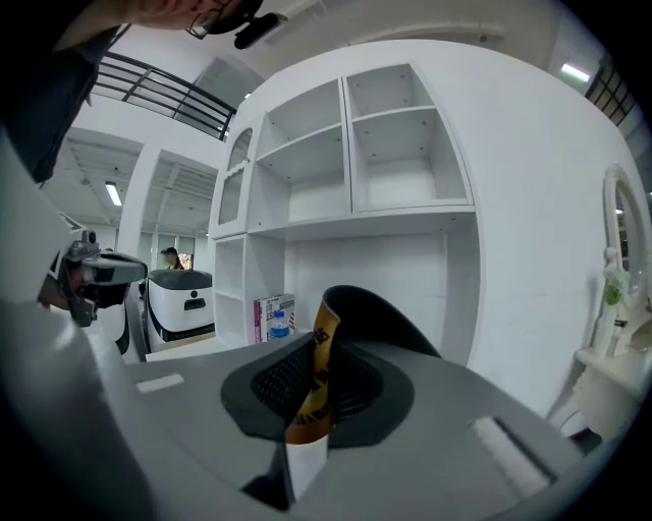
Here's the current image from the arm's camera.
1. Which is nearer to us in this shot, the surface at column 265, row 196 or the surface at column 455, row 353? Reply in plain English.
Closer: the surface at column 455, row 353
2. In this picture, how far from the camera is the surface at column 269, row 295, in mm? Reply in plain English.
Its depth is about 647 mm.
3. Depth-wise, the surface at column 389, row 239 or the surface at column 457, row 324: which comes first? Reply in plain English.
The surface at column 457, row 324, I think.
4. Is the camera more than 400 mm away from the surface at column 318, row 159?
Yes
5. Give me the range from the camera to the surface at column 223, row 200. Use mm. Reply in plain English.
About 640 mm from the camera.
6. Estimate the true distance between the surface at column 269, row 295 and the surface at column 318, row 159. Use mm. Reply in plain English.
Estimated: 620 mm.
